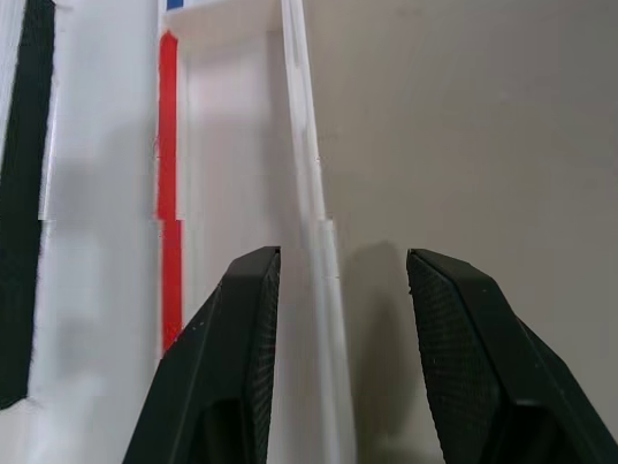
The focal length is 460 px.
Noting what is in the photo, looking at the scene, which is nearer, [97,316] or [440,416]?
[440,416]

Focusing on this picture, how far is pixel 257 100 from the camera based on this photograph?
13.2cm

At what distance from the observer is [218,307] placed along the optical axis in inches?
2.85

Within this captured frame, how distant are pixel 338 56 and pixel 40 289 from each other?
0.107 meters

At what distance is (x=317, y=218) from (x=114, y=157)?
0.064m

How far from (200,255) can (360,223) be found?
4.5cm

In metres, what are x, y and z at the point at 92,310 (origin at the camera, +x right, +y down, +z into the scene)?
(-0.058, 0.021, 0.122)

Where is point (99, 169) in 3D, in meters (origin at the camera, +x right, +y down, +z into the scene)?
(-0.058, -0.017, 0.126)

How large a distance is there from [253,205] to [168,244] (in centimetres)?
2.5

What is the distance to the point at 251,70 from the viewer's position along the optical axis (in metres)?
0.138

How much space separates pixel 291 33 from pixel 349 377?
0.273 feet

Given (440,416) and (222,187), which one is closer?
(440,416)

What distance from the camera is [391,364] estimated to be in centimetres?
9.6

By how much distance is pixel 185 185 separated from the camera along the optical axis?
125 mm

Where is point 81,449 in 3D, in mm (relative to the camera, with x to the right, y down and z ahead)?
(-56, 53, 111)

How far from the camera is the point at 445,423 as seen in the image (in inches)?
3.05

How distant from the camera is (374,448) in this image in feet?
0.294

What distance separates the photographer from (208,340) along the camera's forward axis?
0.067 metres

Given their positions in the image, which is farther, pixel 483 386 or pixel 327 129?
pixel 327 129

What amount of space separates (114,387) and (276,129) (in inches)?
3.09

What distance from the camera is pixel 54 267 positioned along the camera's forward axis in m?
0.126
